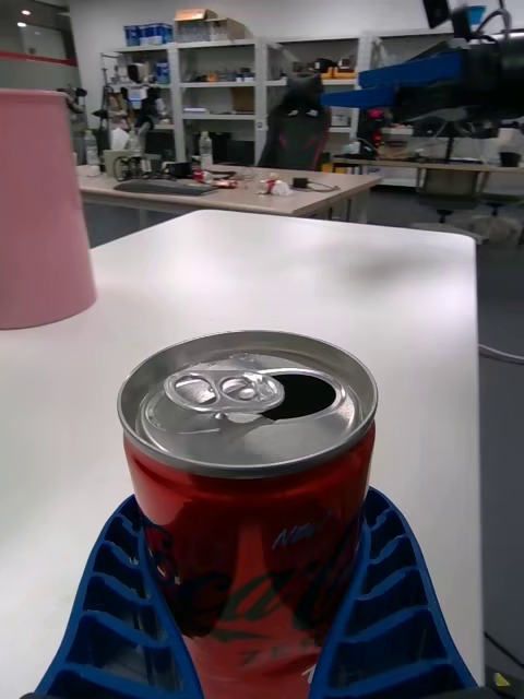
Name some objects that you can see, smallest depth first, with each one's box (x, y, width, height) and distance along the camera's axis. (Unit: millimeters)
1. pink cup: [0, 90, 96, 239]; 450 mm
2. wooden desk: [0, 211, 484, 488]; 531 mm
3. black keyboard: [115, 179, 99, 18]; 1817 mm
4. wooden desk: [78, 167, 303, 56]; 1903 mm
5. clear plastic bottle: [199, 131, 14, 39]; 2355 mm
6. clear plastic bottle: [84, 130, 15, 37]; 2586 mm
7. black office chair: [258, 73, 73, 97]; 2899 mm
8. wooden desk: [333, 156, 191, 38]; 3015 mm
9. metal shelf: [266, 78, 91, 9]; 5696 mm
10. metal shelf: [176, 38, 79, 11]; 5957 mm
11. cardboard box: [175, 9, 76, 34]; 6085 mm
12. metal shelf: [180, 81, 75, 7]; 6156 mm
13. metal shelf: [110, 44, 62, 10]; 6358 mm
14. metal shelf: [182, 112, 73, 9]; 6613 mm

